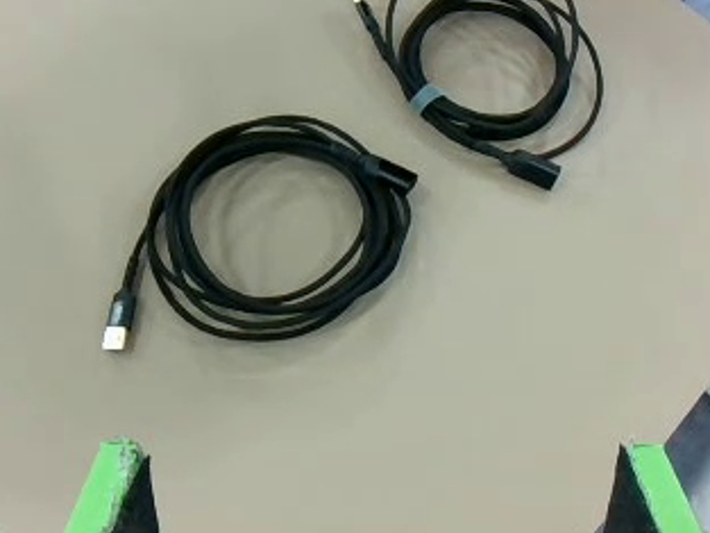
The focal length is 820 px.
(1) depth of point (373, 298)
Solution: Around 0.475 meters
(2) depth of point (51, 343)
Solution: Around 0.455 meters
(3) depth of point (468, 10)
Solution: Around 0.559 meters
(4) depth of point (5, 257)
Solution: Around 0.475 meters
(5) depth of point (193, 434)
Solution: Around 0.438 meters
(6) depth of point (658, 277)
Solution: Around 0.489 meters
